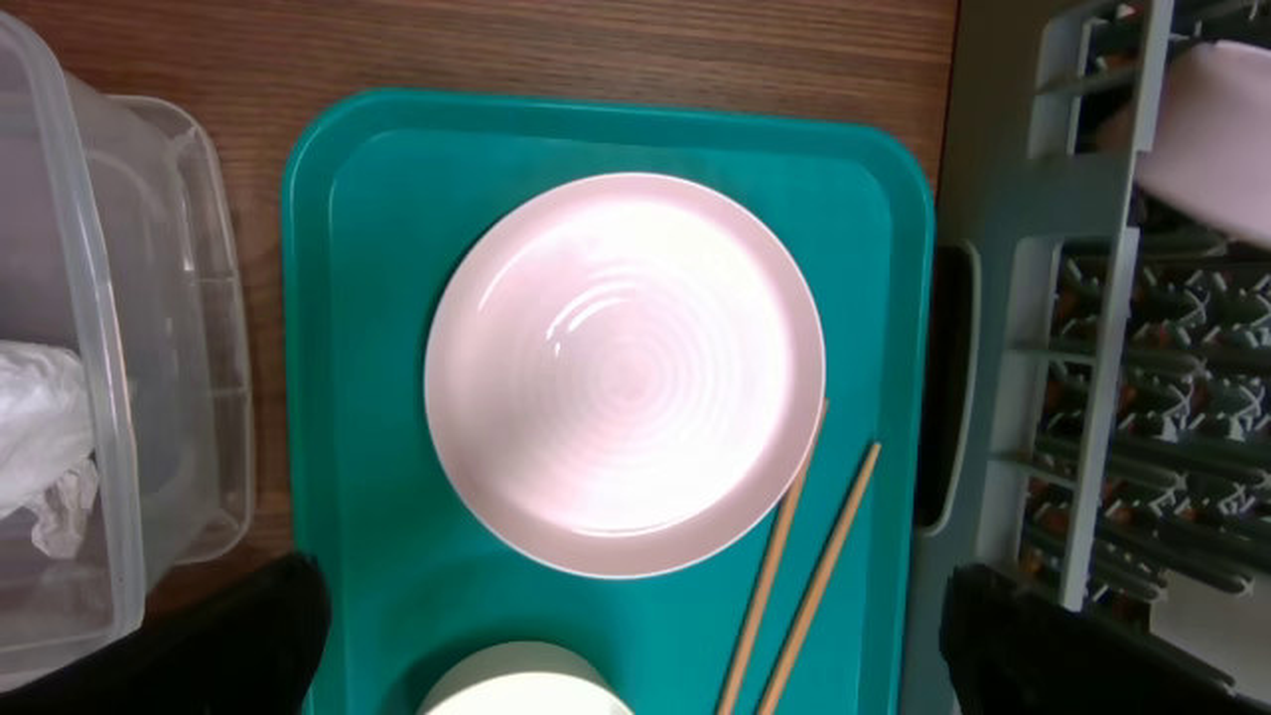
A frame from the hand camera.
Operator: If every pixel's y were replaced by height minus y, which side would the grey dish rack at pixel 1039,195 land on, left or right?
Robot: right
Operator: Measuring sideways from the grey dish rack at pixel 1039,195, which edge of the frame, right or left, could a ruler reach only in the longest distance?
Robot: left
